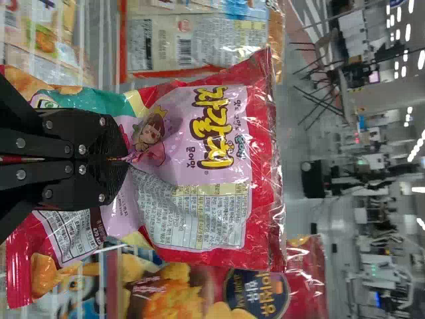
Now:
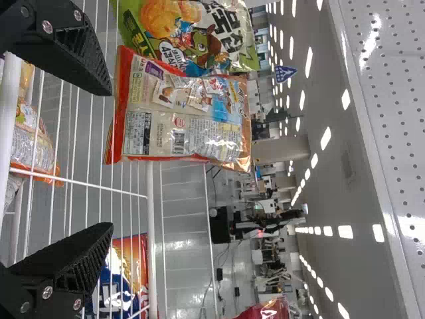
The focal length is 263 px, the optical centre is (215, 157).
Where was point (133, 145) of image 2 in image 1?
[136, 60]
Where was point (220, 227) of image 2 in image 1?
[314, 181]
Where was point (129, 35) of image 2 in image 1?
out of view
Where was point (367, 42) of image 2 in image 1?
out of view
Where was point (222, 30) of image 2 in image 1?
out of view
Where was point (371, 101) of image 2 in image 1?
out of view
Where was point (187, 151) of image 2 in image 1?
[196, 60]
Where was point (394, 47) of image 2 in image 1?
out of view
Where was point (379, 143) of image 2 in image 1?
out of view
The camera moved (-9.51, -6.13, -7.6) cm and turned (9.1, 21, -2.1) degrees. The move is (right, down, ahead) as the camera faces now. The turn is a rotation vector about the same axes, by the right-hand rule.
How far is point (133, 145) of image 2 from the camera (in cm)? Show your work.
Match in image 1: (136, 60)
Lens distortion: small
With the camera's turn undone = (136, 60) rotated by (-9.1, -21, 2.1) degrees = (23, 86)
Parallax in x = 23 - 133 = -110 px
Pixels from centre = 23 - 215 = -192 px
Depth = (focal length * move right - pixels from centre * move ahead) / parallax = (263 * (-9.51) - (-192) * (-7.6)) / (-110) = (-2501.13 - 1459.2) / (-110) = -3960.33 / (-110) = 36.0 cm
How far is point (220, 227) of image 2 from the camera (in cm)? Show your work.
Match in image 1: (314, 181)
Lens distortion: small
With the camera's turn undone = (314, 181) rotated by (-9.1, -21, 2.1) degrees = (213, 223)
Parallax in x = 213 - 220 = -7 px, too small to triangulate
Depth by eye ~ 387.9 cm
